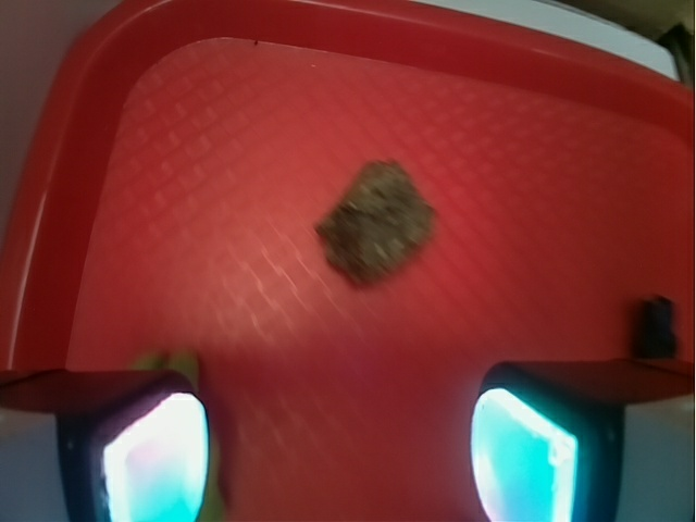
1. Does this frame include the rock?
yes
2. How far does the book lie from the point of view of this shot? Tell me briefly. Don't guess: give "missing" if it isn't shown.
missing
